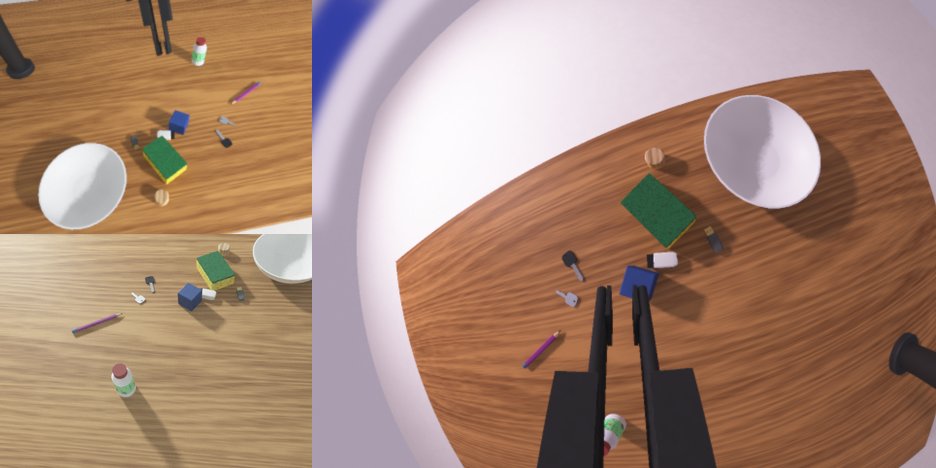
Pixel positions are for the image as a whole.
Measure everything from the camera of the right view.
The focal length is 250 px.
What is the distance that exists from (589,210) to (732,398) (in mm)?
417

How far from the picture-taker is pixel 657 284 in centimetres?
38.6

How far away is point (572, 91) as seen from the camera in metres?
1.28

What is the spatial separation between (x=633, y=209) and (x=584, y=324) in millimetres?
218

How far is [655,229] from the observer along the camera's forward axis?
0.36 m

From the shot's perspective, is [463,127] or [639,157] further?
[463,127]

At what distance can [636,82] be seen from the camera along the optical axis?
1170 mm

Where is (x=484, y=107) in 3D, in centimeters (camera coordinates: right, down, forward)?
(-105.1, -97.2, 149.9)

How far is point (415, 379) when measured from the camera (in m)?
1.53

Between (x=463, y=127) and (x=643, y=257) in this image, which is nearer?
(x=643, y=257)

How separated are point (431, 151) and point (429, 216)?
655 millimetres

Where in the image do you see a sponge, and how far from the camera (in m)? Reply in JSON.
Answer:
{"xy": [659, 210], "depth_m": 0.360}

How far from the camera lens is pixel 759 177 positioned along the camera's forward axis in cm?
35.4

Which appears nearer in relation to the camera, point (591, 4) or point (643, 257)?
point (643, 257)

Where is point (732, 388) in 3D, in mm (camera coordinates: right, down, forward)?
(184, 257, 330)

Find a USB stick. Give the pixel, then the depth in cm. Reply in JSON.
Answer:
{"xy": [714, 240], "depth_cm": 35.9}

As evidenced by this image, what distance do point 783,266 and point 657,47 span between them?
1.43 meters

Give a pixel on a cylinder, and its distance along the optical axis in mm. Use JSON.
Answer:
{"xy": [655, 158], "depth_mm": 385}

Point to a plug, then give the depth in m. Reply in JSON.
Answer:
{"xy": [662, 260], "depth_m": 0.373}

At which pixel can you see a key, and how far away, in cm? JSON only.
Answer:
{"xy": [572, 262], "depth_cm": 42.6}

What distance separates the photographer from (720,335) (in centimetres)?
34.8

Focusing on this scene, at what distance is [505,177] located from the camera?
52.52 inches

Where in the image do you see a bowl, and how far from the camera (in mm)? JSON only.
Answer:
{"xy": [763, 151], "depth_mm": 355}
